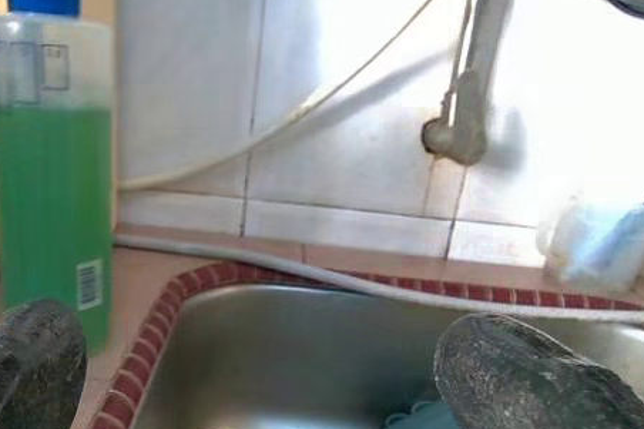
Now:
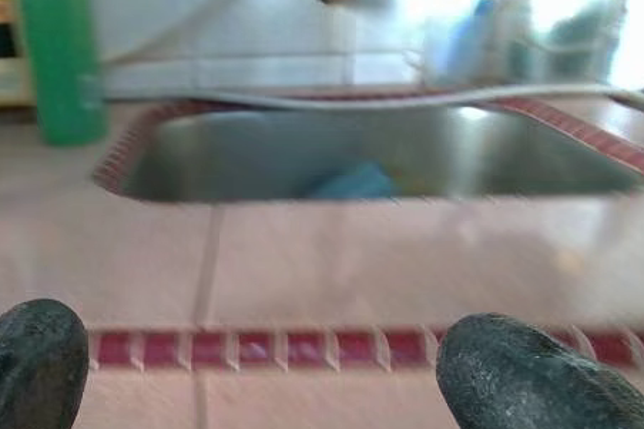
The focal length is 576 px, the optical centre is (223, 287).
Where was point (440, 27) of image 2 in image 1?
[594, 213]
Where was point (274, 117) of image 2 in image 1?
[350, 303]
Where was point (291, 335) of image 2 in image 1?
out of view
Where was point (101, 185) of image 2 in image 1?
out of view
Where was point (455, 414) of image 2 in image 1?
on the gripper
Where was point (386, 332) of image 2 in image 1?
out of view
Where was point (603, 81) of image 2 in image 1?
out of view
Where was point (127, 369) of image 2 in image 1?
out of view
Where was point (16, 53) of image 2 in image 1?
out of view
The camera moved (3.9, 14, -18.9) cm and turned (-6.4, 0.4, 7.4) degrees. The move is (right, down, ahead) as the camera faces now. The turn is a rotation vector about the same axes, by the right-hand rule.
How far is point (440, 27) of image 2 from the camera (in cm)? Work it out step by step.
Same point in image 1: (594, 213)
Lens distortion: small
With the camera's turn undone = (594, 213) rotated by (6.4, -0.4, -7.4) degrees = (581, 99)
Shift in x = 581 - 440 = 141 px
Pixels from centre = 581 - 223 = 358 px
Depth = (focal length * move right - pixels from centre * move ahead) / shift = (576 * 3.9 - 358 * (-18.9)) / 141 = (2246.4 - (-6766.2)) / 141 = 9012.6 / 141 = 63.9 cm
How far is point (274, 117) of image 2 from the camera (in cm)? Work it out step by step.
Same point in image 1: (350, 303)
Lens distortion: small
With the camera's turn undone = (350, 303) rotated by (6.4, -0.4, -7.4) degrees = (343, 222)
Shift in y = 222 - 117 = 105 px
Pixels from centre = 222 - 287 = -65 px
Depth = (focal length * move down - pixels from centre * move ahead) / shift = (576 * 14 - (-65) * (-18.9)) / 105 = (8064 - 1228.5) / 105 = 6835.5 / 105 = 65.1 cm
